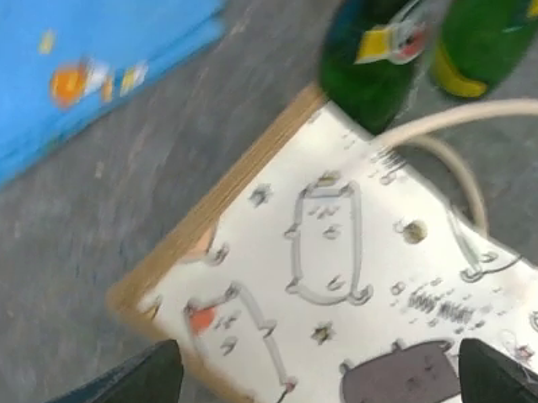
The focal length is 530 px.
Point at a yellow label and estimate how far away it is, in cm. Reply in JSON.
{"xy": [453, 81], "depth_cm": 40.9}
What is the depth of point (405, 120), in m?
0.430
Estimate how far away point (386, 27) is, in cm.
30.1
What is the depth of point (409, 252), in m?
0.282
